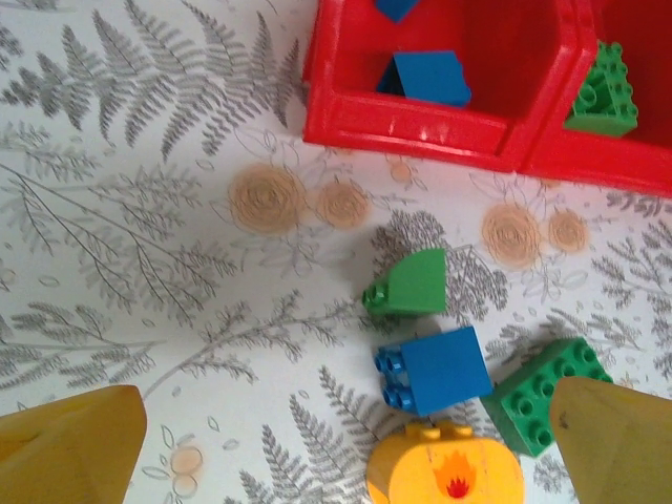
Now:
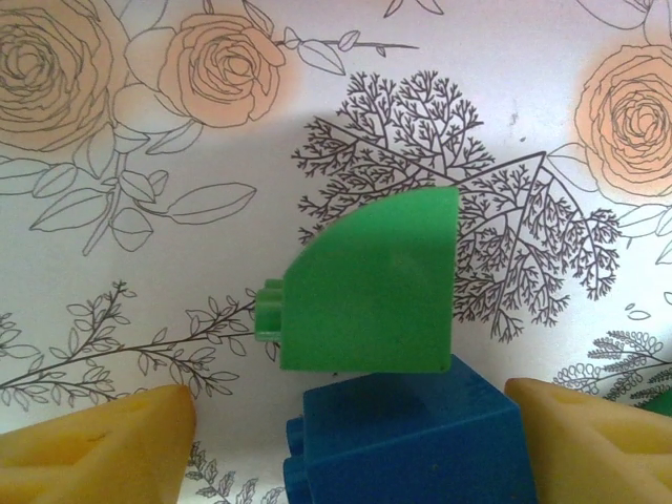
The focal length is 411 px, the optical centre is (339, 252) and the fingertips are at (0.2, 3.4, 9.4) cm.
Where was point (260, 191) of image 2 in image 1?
[356, 254]
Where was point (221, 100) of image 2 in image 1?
[340, 216]
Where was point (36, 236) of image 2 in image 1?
[261, 268]
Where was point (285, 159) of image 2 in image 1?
[367, 242]
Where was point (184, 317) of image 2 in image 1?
[323, 307]
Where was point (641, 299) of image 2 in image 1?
[519, 311]
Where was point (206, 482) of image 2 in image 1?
[330, 389]
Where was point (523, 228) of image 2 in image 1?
[466, 277]
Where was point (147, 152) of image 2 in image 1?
[311, 235]
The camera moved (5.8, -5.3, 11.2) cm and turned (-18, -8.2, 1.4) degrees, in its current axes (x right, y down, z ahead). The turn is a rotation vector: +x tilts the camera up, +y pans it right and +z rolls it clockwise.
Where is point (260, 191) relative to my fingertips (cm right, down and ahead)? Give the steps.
Same point in image 1: (356, 254)
Lens distortion: small
Without the rotation = (356, 254) rotated by (18, 8.2, -1.4) degrees = (417, 118)
Parallax in x = 417 - 260 = 157 px
Pixels from centre = 417 - 339 = 78 px
Depth = (focal length × move right - pixels from centre × move ahead) / parallax = (411 × 5.8 - 78 × 11.2) / 157 = (2383.8 - 873.6) / 157 = 1510.2 / 157 = 9.6 cm
Right of the camera = (x - centre x) × depth / focal length = (260 - 339) × 9.6 / 411 = -1.8 cm
Down from the camera = (y - centre y) × depth / focal length = (191 - 252) × 9.6 / 411 = -1.4 cm
From the fingertips = (right, down, depth) - fingertips = (-1.8, -1.4, 9.6) - (0.2, 3.4, 9.4) = (-2.0, -4.8, 0.2) cm
Between the fingers? no
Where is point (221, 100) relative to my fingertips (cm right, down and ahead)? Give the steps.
Same point in image 1: (340, 216)
Lens distortion: small
Without the rotation = (340, 216) rotated by (18, 8.2, -1.4) degrees = (400, 75)
Parallax in x = 400 - 221 = 179 px
Pixels from centre = 400 - 339 = 61 px
Depth = (focal length × move right - pixels from centre × move ahead) / parallax = (411 × 5.8 - 61 × 11.2) / 179 = (2383.8 - 683.2) / 179 = 1700.6 / 179 = 9.5 cm
Right of the camera = (x - centre x) × depth / focal length = (221 - 339) × 9.5 / 411 = -2.7 cm
Down from the camera = (y - centre y) × depth / focal length = (100 - 252) × 9.5 / 411 = -3.5 cm
From the fingertips = (right, down, depth) - fingertips = (-2.7, -3.5, 9.5) - (0.2, 3.4, 9.4) = (-2.9, -6.9, 0.1) cm
Between the fingers? no
